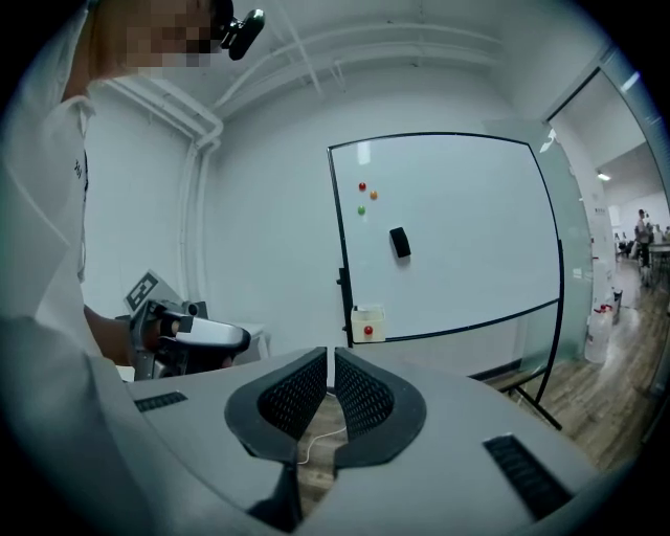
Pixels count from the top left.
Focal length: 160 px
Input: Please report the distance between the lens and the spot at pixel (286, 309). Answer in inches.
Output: Somewhere near 51.6 in.
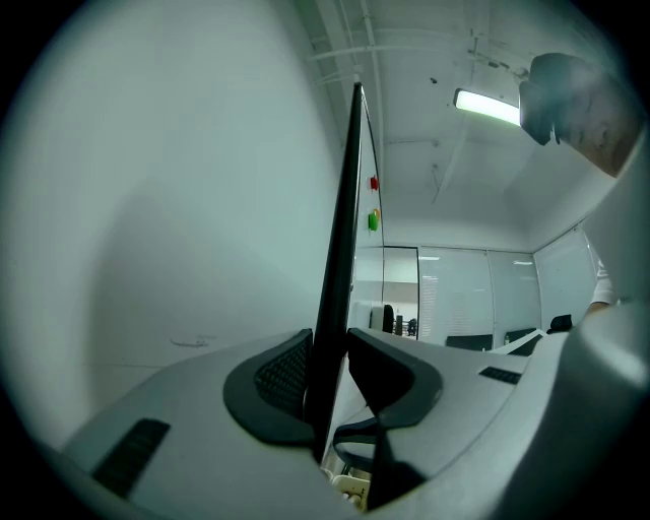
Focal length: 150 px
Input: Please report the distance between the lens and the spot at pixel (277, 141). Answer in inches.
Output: Somewhere near 27.1 in.
